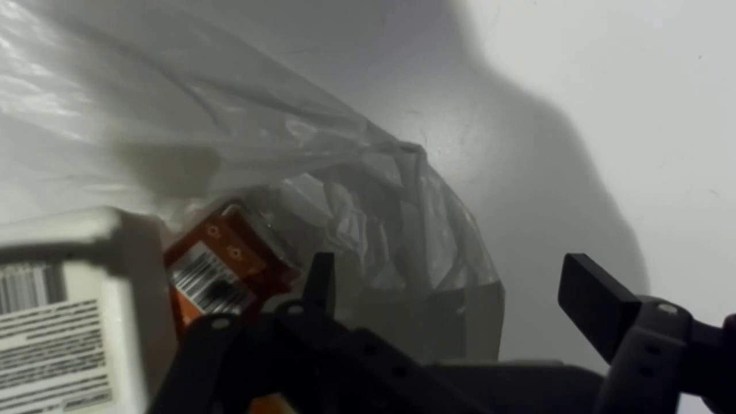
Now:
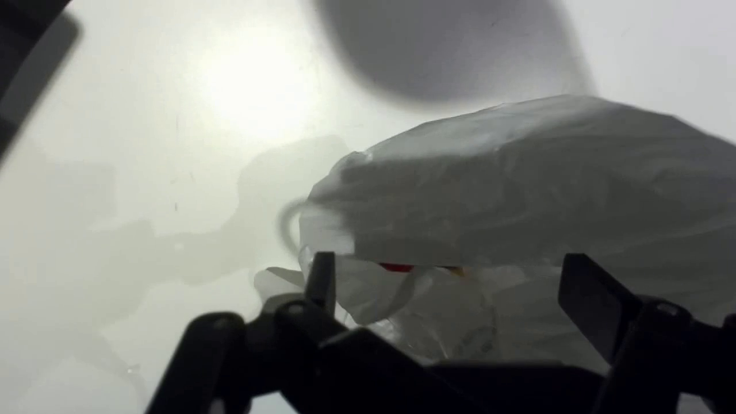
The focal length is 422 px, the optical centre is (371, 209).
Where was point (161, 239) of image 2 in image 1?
out of view
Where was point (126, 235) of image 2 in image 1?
out of view
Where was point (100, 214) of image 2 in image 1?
out of view
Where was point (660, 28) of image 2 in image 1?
out of view
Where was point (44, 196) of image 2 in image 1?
out of view
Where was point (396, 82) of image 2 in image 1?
out of view
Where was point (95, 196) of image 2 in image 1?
out of view
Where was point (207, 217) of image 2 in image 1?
out of view
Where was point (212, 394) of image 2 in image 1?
on the gripper
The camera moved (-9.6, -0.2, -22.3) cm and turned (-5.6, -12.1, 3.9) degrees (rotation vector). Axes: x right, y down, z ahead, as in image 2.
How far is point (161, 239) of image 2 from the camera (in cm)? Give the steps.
Same point in image 1: out of view, so can't triangulate
Estimated depth ≈ 41.4 cm
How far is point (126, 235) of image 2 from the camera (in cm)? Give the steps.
Same point in image 1: out of view, so can't triangulate
Estimated depth ≈ 41.1 cm
